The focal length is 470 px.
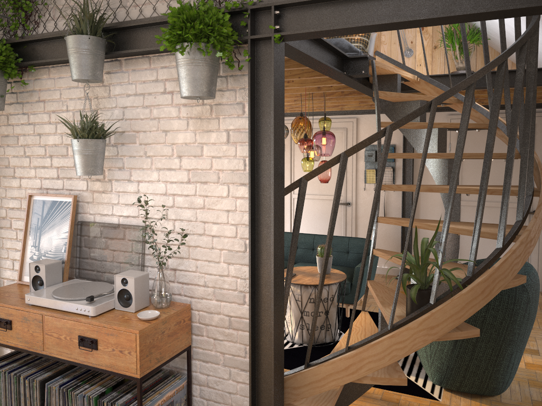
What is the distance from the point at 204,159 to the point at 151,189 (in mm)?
395

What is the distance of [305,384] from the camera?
2.48 metres

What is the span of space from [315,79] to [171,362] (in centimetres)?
258

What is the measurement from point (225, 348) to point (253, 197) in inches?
33.9

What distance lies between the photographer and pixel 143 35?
2.60 metres

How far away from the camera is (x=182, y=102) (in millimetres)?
2566

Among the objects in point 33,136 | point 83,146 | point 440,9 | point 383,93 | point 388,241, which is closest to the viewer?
point 440,9

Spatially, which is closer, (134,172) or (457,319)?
(457,319)

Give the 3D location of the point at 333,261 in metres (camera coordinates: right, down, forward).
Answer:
(0.76, 0.95, 5.66)

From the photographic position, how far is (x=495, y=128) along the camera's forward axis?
2452mm

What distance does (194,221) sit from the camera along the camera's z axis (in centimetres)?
258

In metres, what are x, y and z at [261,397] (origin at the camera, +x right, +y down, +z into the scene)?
(-0.05, 1.11, 2.43)

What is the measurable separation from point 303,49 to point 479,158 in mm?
1512

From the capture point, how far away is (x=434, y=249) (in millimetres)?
2436

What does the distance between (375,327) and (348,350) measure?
2.26 feet

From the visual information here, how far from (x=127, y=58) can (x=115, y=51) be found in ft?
0.25

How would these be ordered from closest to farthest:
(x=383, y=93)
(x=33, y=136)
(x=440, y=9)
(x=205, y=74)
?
(x=440, y=9) → (x=205, y=74) → (x=33, y=136) → (x=383, y=93)

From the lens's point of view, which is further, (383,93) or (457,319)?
(383,93)

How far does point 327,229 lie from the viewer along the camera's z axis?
723 cm

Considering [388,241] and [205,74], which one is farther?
[388,241]

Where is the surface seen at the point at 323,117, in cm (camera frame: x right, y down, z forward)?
(52, -65, 463)

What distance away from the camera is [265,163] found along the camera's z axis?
7.67ft

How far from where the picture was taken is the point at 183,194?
2.60 metres
